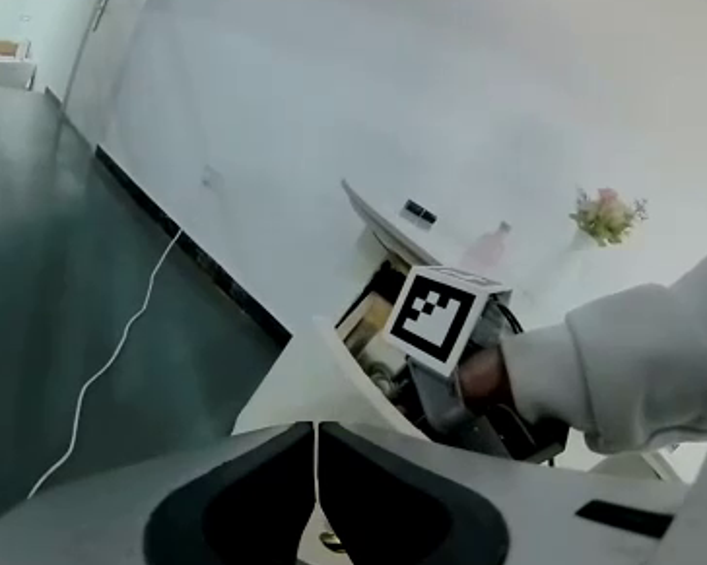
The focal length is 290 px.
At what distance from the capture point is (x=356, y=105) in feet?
2.90

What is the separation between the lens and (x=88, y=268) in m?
0.84

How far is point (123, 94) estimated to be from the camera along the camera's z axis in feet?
4.16

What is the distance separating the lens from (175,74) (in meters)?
1.11

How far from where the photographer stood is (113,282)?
34.60 inches

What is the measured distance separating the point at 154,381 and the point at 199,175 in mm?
910

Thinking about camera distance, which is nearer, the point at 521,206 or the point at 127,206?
the point at 521,206

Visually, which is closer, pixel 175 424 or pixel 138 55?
pixel 175 424

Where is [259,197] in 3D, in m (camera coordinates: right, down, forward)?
(-0.361, -0.336, 1.075)

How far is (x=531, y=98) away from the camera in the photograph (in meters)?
0.71

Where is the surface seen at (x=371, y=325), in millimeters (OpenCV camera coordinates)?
(31, 71, 489)

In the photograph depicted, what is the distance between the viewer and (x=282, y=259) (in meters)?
1.09

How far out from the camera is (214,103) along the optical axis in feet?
3.49

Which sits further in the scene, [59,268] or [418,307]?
[59,268]

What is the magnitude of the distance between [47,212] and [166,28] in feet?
3.80

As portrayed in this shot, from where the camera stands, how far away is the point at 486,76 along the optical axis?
74.2cm

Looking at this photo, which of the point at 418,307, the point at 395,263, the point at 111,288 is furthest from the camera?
the point at 111,288

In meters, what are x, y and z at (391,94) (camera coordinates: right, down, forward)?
(0.134, -0.595, 0.844)

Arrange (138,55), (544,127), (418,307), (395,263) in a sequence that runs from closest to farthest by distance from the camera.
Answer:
1. (418,307)
2. (395,263)
3. (544,127)
4. (138,55)

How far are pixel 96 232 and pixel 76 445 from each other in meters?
0.98

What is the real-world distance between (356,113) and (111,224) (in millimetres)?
1211

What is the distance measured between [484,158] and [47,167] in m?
2.17

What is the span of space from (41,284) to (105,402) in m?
0.52
